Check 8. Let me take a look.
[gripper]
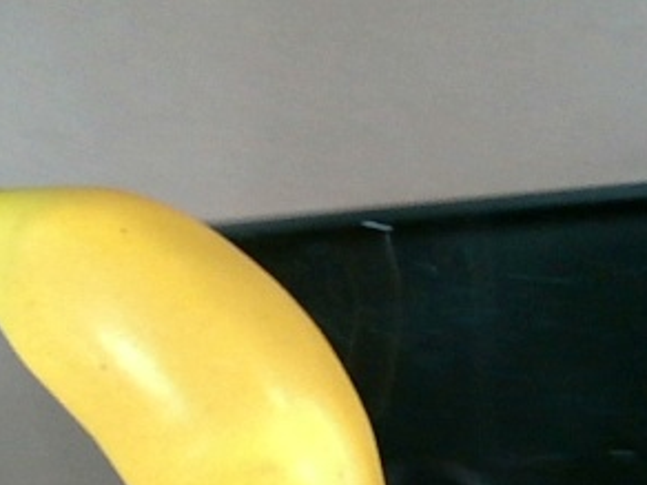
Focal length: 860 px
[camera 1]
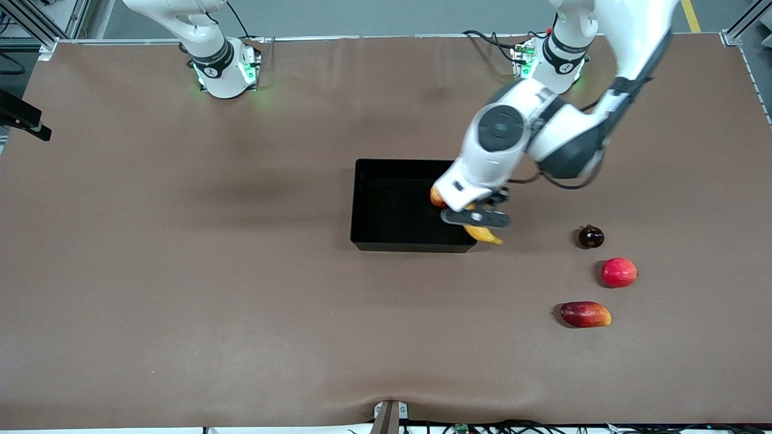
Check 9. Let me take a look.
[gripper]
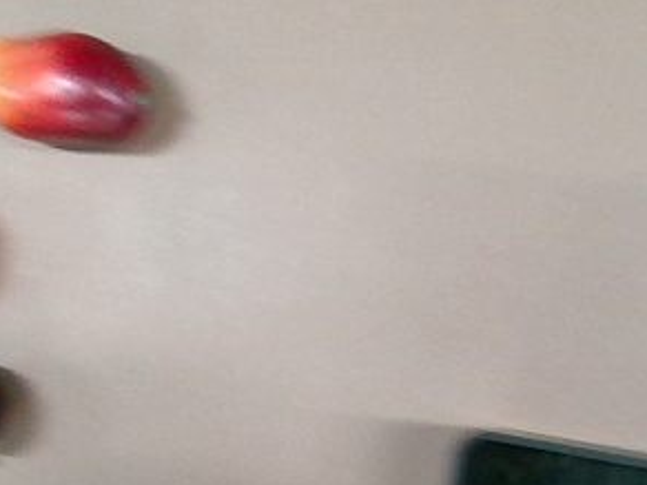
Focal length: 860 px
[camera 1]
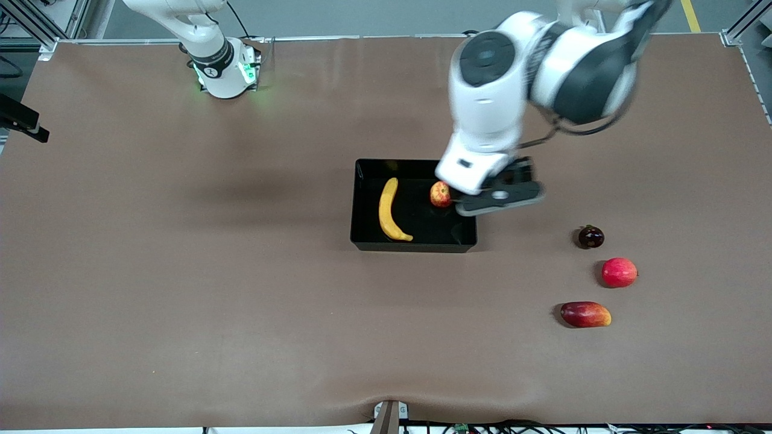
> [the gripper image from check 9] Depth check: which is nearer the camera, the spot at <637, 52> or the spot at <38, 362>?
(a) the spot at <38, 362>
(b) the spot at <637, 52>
b
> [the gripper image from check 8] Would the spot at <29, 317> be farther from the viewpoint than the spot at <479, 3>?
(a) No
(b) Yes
a
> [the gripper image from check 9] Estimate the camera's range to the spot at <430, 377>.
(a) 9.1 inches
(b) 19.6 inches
b
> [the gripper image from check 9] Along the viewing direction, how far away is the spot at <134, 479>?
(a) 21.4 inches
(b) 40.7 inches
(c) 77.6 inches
a
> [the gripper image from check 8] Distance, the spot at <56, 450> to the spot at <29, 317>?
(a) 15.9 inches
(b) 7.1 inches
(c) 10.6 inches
c
